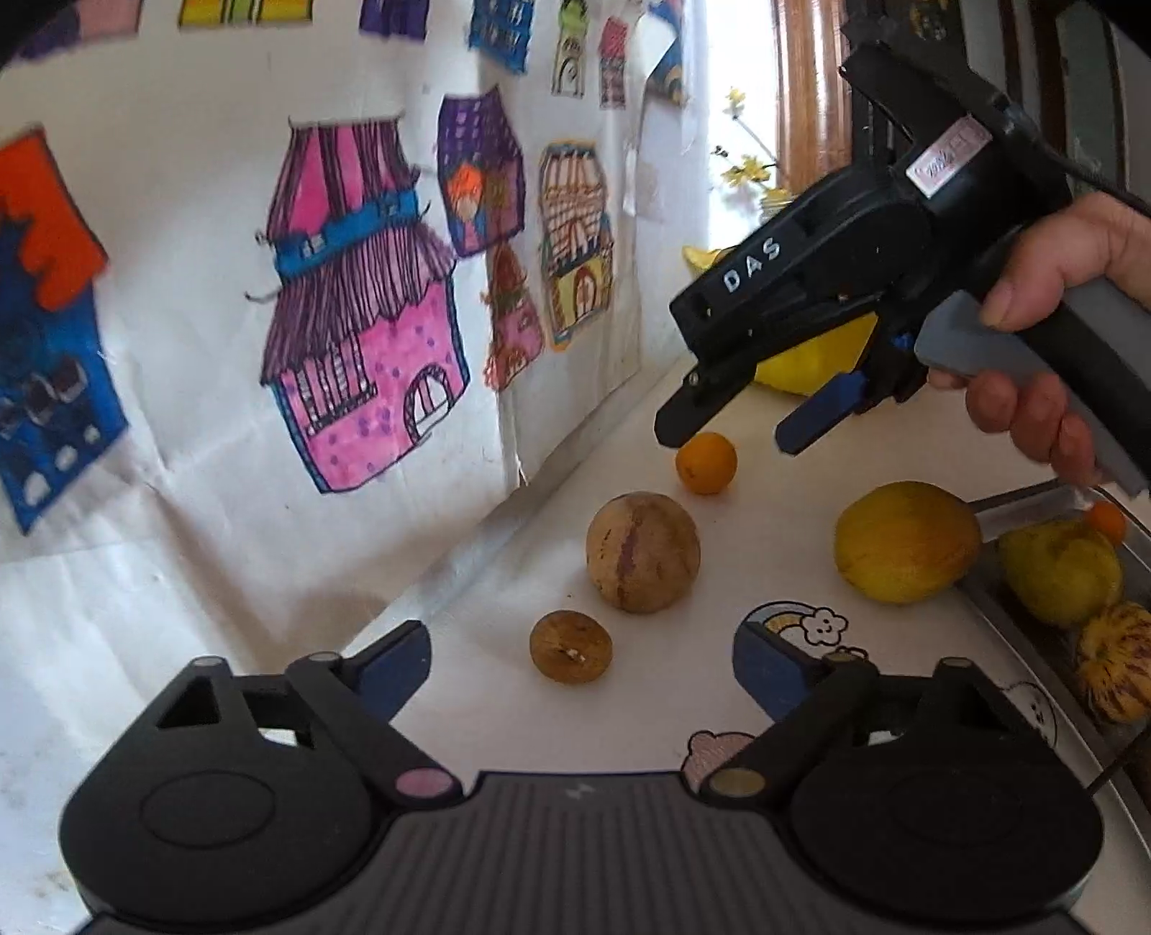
Q1. Please compare the white table at column 754, row 460 and the small brown fruit at column 570, row 646 and say which is nearer to the camera.
A1. the small brown fruit

Q2. Before the grasp: does the small brown fruit at column 570, row 646 fit within a 67 mm grip aperture? Write 1 for yes and 0 for no.
A2. 1

